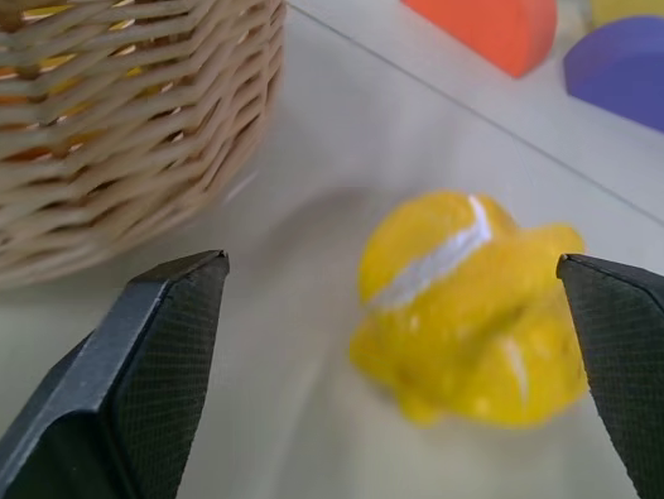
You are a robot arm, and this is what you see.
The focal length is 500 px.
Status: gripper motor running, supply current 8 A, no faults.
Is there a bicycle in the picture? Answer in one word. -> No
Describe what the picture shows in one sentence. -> A blurry yellow object with white markings sits between two dark gripper fingers on a pale surface, with a wicker basket and some colorful pieces nearby.
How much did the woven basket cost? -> Can't tell from the photo.
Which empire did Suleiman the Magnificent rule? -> Suleiman the Magnificent ruled the Ottoman Empire.
For the point at [470, 308] and the spot at pixel [529, 92], which is farther from the camera? -> spot at pixel [529, 92]
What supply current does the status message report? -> 8 A
